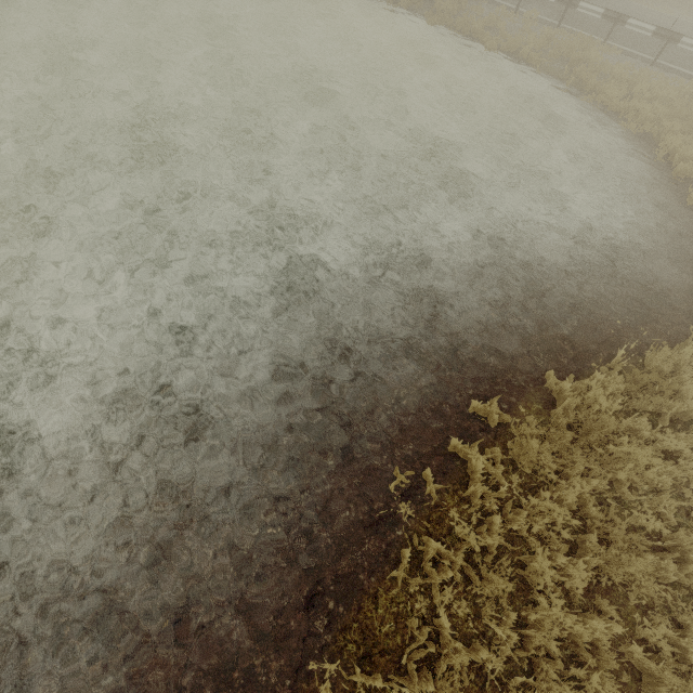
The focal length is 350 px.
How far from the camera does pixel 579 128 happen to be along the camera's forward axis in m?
10.8

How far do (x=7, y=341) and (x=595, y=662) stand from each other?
28.3ft

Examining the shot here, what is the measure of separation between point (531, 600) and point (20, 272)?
929cm

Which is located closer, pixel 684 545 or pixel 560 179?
pixel 684 545

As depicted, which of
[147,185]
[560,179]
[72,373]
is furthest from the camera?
[560,179]

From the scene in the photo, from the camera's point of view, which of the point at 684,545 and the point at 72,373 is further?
the point at 72,373

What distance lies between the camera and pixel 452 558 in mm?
4016

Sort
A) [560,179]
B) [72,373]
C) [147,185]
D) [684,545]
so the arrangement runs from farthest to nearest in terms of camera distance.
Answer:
[560,179] > [147,185] > [72,373] > [684,545]

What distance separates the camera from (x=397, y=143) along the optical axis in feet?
31.2

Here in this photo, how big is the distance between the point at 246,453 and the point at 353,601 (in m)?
2.18

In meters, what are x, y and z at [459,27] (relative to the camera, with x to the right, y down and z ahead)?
(4.36, -12.29, 13.35)

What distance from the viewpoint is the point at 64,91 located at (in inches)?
377

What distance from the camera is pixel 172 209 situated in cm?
731

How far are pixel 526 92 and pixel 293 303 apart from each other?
12.1 meters

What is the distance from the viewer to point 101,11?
1261cm

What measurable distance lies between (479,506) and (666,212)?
9.38 meters

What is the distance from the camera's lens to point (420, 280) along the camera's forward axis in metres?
6.71

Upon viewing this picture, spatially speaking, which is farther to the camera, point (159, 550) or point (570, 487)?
point (570, 487)

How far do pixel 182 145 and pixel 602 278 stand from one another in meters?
10.2

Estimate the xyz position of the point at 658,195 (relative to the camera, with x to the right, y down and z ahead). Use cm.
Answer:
(817, -395, 906)

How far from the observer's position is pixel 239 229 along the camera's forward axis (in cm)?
713

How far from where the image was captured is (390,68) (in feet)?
40.2

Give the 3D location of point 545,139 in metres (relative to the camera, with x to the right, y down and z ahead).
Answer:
(5.91, -6.17, 10.30)
